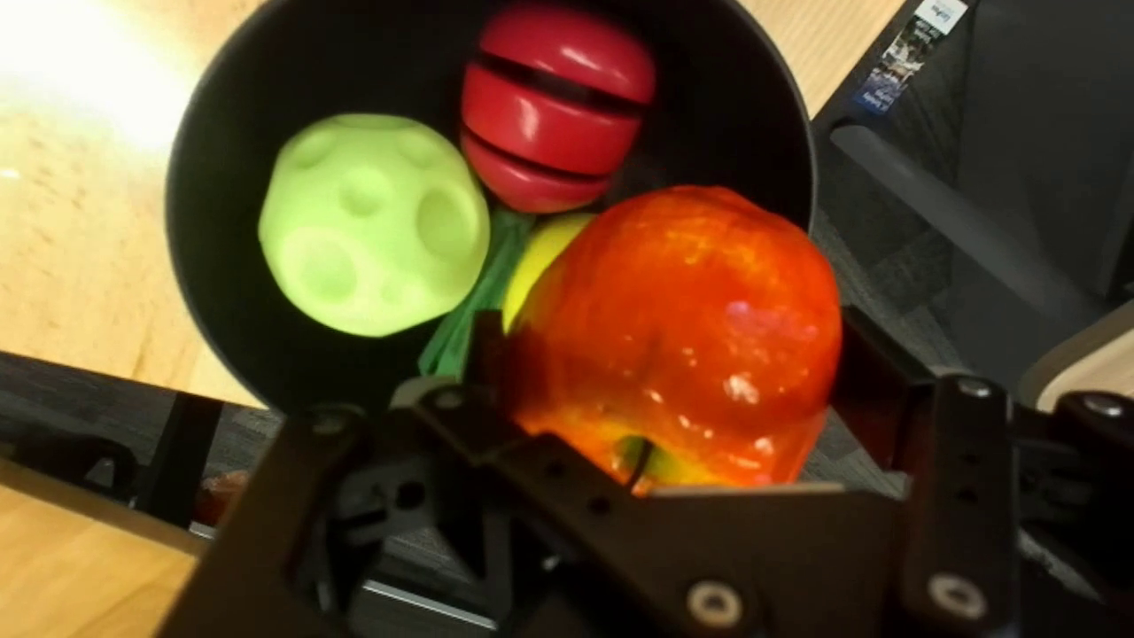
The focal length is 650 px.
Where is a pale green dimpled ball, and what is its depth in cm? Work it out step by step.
Position in the image: (376, 209)
Edges: (332, 117), (412, 325)
Apparent span = √((412 − 332)² + (325 − 117)²) = 223 px
Physical span ≈ 6.8 cm
Distance from the camera = focal length × physical span / apparent span = 650 × 6.8 / 223 = 19.8 cm
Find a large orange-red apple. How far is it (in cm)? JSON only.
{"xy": [671, 346], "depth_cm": 12.7}
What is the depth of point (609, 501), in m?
0.08
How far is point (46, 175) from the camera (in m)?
0.23
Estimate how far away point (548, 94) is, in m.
0.19
